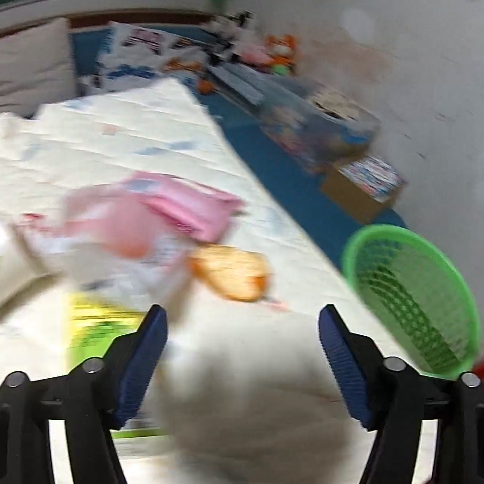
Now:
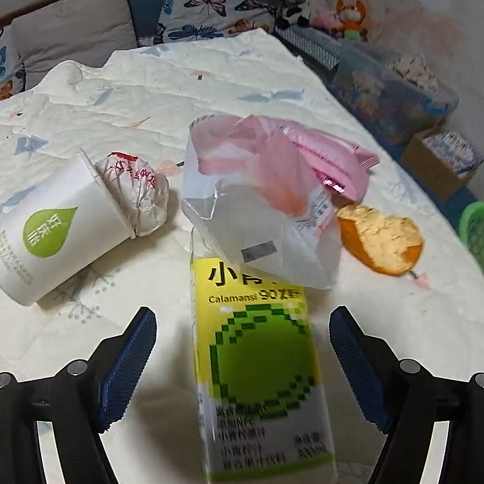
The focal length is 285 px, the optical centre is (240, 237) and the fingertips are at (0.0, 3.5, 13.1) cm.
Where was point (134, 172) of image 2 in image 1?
[40, 229]
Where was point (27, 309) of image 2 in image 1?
out of view
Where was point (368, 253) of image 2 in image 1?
[220, 284]
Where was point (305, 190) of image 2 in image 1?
[146, 239]
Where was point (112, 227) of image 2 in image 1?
[24, 270]
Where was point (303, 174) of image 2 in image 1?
[146, 227]
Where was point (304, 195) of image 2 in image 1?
[145, 243]
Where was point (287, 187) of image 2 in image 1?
[128, 240]
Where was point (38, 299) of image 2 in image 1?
out of view
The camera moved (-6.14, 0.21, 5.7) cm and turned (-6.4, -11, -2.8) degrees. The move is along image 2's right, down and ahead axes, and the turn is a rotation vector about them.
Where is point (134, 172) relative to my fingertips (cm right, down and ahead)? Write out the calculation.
Same point in image 1: (40, 229)
Lens distortion: too large to triangulate
Estimated depth: about 16.2 cm
Right of the camera: about -6.4 cm
Down from the camera: about -3.9 cm
Offset = (right, down, depth) - fingertips = (-6.4, -3.9, 16.2) - (0.0, 3.5, 13.1) = (-6.4, -7.4, 3.1) cm
Between the fingers? no
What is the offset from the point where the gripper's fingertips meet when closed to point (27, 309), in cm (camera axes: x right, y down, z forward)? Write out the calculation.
Same point in image 1: out of view, so can't triangulate
Estimated depth: about 14.5 cm
Right of the camera: about -14.0 cm
Down from the camera: about 4.7 cm
Offset = (right, down, depth) - fingertips = (-14.0, 4.7, 14.5) - (0.0, 3.5, 13.1) = (-14.0, 1.2, 1.4) cm
Between the fingers? no
